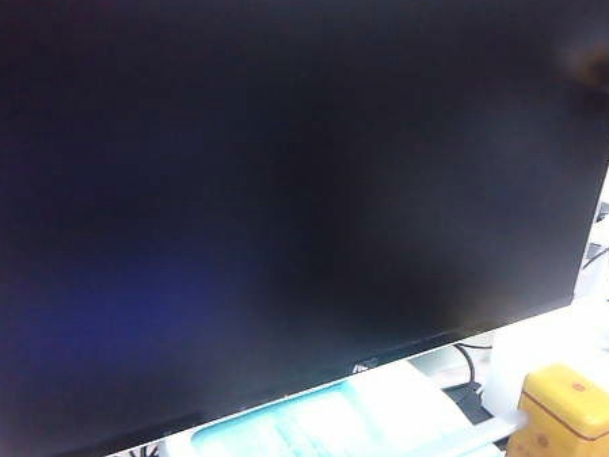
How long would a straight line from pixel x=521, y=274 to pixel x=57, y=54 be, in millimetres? 421 millimetres
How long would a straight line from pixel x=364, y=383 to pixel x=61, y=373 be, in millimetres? 331 millimetres
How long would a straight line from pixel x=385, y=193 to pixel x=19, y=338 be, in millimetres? 245 millimetres
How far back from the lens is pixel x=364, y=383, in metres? 0.617 metres
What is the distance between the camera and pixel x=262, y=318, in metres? 0.422 metres
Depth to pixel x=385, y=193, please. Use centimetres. 43.5 centimetres
